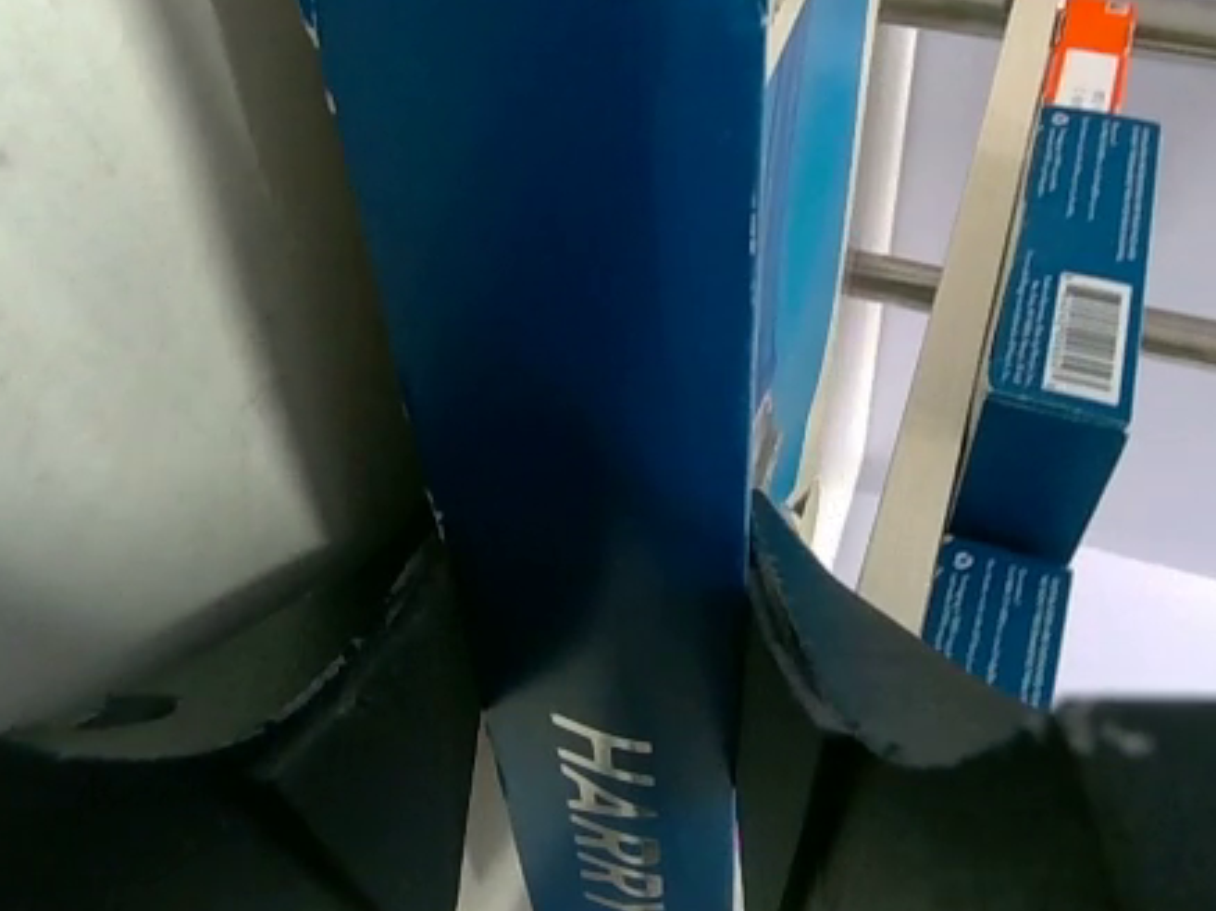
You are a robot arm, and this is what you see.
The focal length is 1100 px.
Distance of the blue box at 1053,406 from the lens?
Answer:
9.8 in
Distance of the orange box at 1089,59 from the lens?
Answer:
14.6 in
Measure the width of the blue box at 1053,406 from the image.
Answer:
1.3 in
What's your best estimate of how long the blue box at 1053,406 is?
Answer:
4.9 in
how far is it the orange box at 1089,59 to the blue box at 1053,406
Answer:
6.9 in
